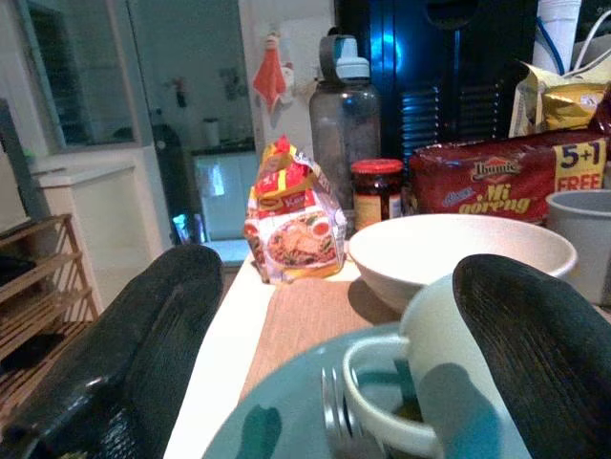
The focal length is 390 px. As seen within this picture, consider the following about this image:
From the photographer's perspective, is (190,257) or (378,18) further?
(378,18)

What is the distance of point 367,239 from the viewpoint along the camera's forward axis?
1.116 ft

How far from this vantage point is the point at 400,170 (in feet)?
1.437

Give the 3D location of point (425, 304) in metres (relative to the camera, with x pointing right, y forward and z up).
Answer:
(0.056, 0.188, -0.037)

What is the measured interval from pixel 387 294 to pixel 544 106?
36.5 cm

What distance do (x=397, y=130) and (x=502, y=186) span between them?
0.740 ft

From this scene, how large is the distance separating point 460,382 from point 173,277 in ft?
0.366

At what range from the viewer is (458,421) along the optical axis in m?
0.131

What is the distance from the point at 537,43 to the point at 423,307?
545mm

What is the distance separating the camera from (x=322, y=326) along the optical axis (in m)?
0.316

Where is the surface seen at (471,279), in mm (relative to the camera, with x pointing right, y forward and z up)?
(40, 95, -12)

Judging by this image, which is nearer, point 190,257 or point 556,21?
point 190,257

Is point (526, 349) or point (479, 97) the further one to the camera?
point (479, 97)

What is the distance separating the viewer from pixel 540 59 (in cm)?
55.6

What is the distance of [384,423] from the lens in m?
0.149

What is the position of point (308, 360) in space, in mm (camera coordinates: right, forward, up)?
(-1, 221, -75)

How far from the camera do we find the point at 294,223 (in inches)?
15.67

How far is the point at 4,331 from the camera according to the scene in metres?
1.305

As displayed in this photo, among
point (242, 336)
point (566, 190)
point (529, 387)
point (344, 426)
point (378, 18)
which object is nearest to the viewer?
point (529, 387)

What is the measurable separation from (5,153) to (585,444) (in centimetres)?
158.3

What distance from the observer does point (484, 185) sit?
1.255 ft

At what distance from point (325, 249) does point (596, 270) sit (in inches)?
9.09

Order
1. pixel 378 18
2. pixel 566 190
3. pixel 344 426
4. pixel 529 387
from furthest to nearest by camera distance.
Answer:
1. pixel 378 18
2. pixel 566 190
3. pixel 344 426
4. pixel 529 387
